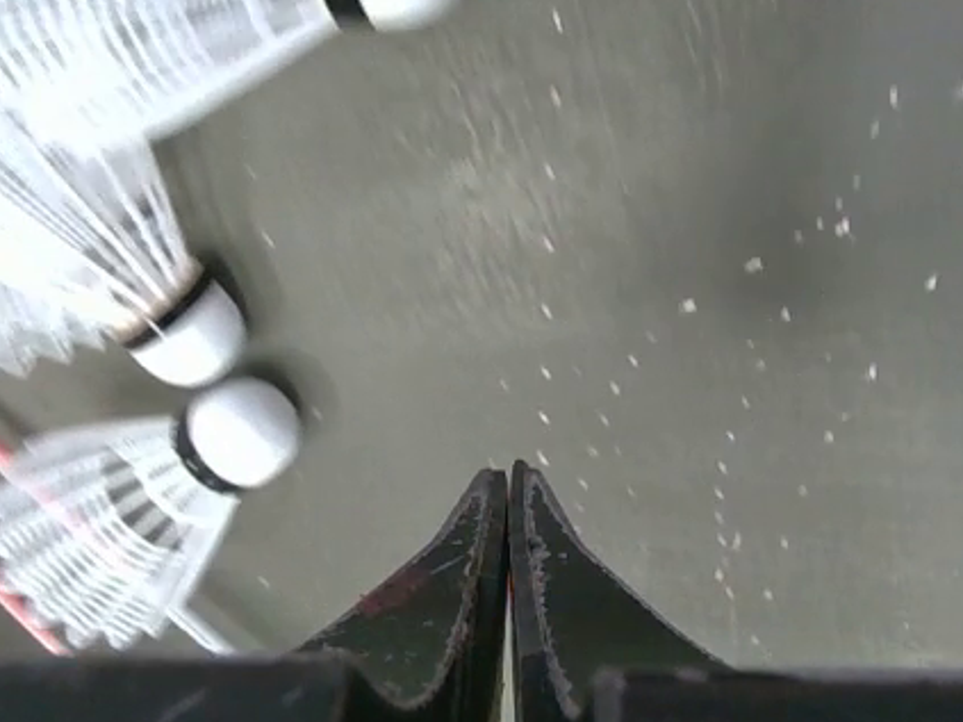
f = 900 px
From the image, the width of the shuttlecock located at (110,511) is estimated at 49 mm.
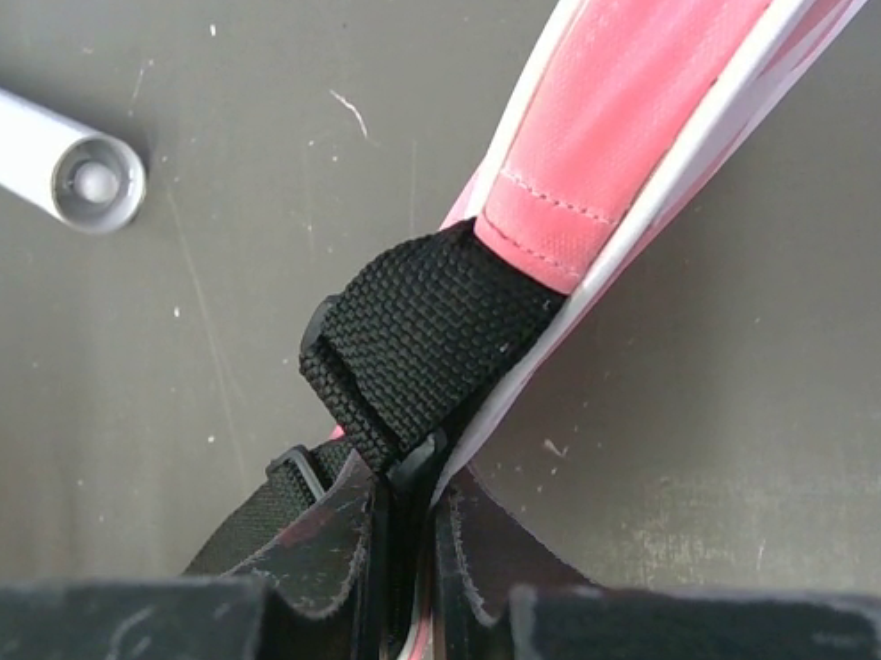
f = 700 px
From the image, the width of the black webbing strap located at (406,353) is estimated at 35 mm.
